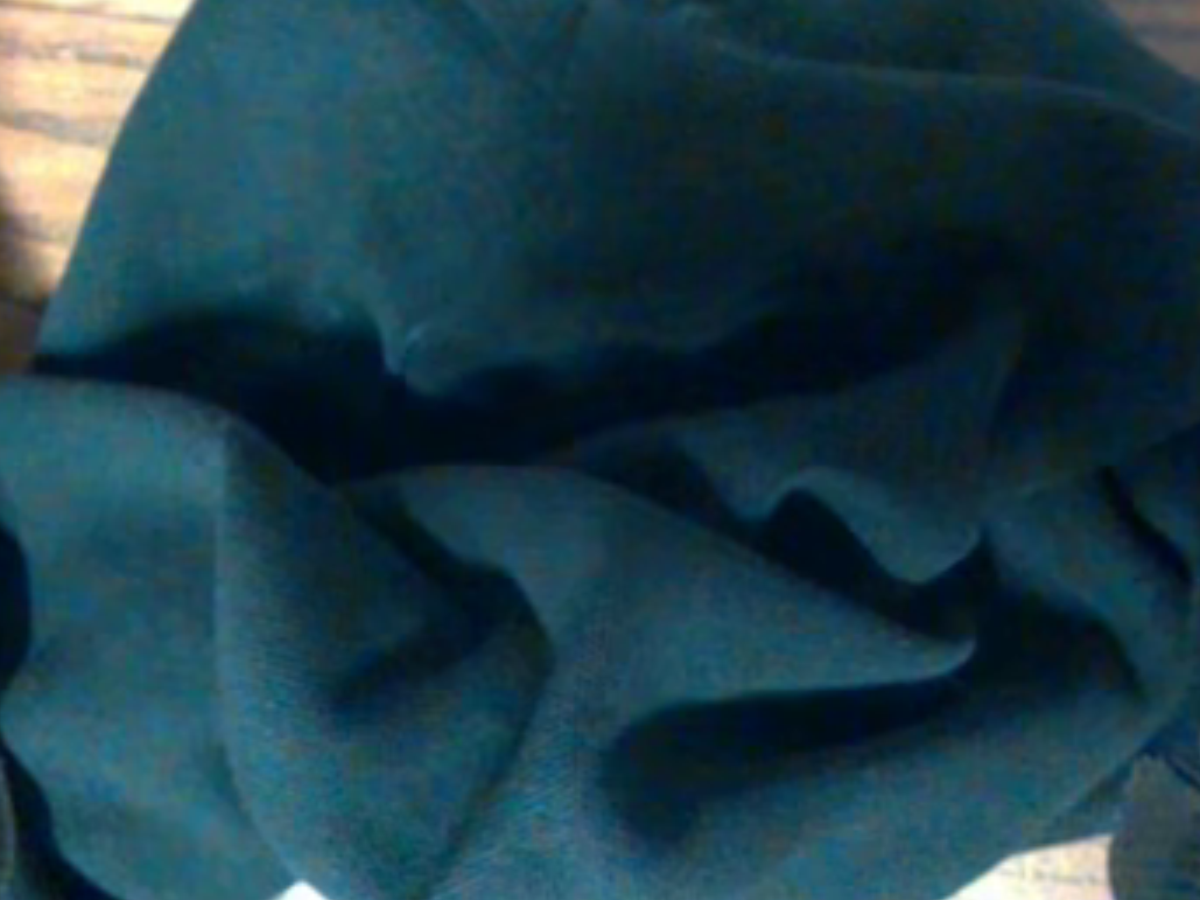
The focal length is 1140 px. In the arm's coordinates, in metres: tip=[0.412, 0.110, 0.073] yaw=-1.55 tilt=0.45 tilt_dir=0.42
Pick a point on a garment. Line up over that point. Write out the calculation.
Garment: pixel (631, 499)
Where the gripper would land: (620, 721)
Offset right in the image ≈ 0.001 m
Offset up in the image ≈ 0.025 m
Image right, in the arm's axes = (cos(yaw), sin(yaw)) = (cos(-1.55), sin(-1.55)) = (0.021, -1.000)
Image up, in the arm's axes = (-sin(yaw), cos(yaw)) = (1.000, 0.021)
Move = offset right × image right + offset up × image up = 0.001 × (0.021, -1.000) + 0.025 × (1.000, 0.021) = (0.025, 0.000) m
Goal = tip + move = (0.412, 0.110) + (0.025, 0.000) = (0.437, 0.110) m
Distance to move = √(0.025² + 0.000²) = 0.025 m
Lined up already (within 0.02 m)? 0.025 ≥ 0.02, so no
